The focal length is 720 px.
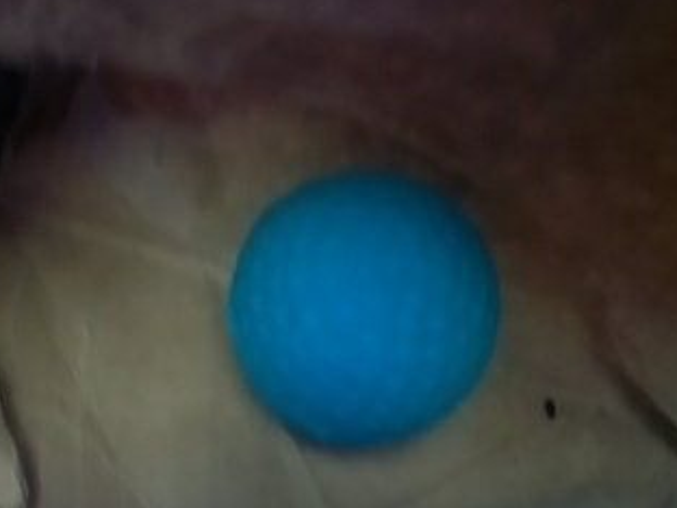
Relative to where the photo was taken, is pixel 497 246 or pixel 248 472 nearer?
pixel 248 472

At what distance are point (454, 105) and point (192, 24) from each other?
1.71 inches

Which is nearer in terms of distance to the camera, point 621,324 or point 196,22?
point 196,22

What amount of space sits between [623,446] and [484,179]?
0.183ft

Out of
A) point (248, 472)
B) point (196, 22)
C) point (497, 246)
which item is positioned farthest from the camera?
point (497, 246)

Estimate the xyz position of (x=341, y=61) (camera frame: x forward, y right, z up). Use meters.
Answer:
(0.107, 0.000, 0.027)

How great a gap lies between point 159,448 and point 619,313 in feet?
0.271

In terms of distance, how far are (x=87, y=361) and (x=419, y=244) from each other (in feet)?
0.180

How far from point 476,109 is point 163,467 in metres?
0.072

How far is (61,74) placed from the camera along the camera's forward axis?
11.4 cm

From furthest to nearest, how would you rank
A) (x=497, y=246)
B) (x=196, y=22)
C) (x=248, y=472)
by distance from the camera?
(x=497, y=246) → (x=248, y=472) → (x=196, y=22)

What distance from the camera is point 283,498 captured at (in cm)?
11.1

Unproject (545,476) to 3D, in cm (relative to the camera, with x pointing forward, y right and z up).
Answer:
(12.7, 3.6, -3.9)

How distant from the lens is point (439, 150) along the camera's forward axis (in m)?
0.122

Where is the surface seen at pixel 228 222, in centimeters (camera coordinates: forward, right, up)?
(12.5, -1.9, 0.6)

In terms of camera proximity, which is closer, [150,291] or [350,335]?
[350,335]

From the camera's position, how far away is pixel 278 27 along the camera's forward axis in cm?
9.4

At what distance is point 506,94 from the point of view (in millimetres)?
108

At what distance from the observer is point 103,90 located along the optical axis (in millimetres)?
116

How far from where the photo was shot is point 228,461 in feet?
0.363

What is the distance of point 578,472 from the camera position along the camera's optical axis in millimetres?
129

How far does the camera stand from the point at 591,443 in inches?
5.22

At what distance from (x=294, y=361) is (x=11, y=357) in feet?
0.152
